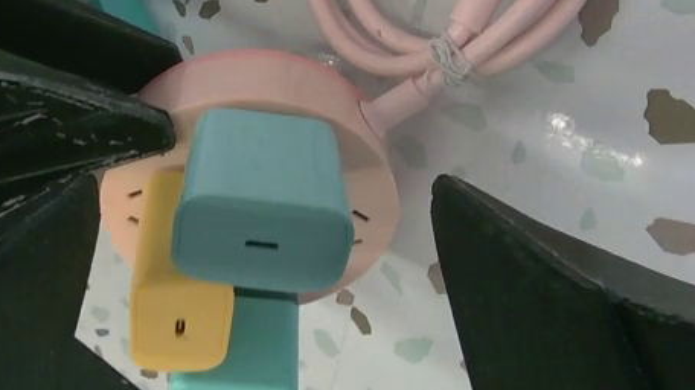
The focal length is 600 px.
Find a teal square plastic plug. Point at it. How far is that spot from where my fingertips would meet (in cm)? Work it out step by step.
Where the fingertips would meet: pixel (264, 191), depth ≈ 14.9 cm
Teal square plastic plug: pixel (262, 215), depth ≈ 13.6 cm
Ahead = object depth - fingertip depth = 13.6 - 14.9 = -1.3 cm
Right of the fingertips ≈ 0.0 cm
Down from the fingertips ≈ 0.4 cm
Total distance = √(ahead² + right² + down²) = √((-1.3)² + 0.0² + 0.4²) = 1.4 cm
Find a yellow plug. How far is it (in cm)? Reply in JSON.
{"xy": [182, 314], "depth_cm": 15.7}
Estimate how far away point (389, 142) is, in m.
0.240
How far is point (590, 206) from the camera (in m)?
0.201
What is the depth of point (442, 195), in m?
0.140
